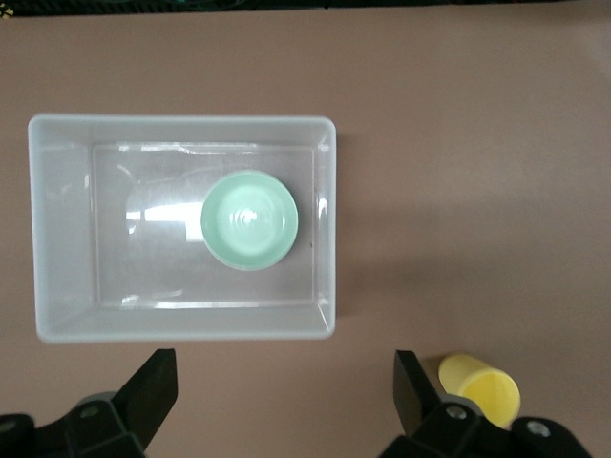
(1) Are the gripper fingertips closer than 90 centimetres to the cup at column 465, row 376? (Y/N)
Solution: Y
